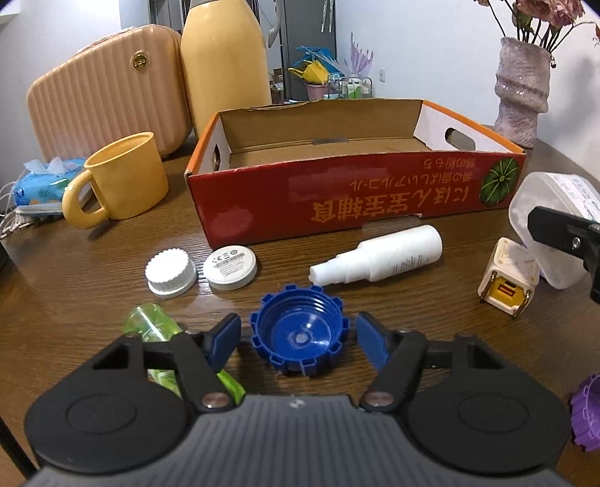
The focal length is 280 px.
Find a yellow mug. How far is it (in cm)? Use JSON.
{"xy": [120, 180], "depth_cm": 25.7}
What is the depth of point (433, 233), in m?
0.19
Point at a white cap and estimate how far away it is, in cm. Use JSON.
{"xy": [171, 273], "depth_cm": 19.1}
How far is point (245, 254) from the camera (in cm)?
21.1
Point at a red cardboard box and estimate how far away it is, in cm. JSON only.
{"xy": [337, 202], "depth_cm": 21.7}
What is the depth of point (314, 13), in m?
2.07
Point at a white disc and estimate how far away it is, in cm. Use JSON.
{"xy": [230, 267], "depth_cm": 20.2}
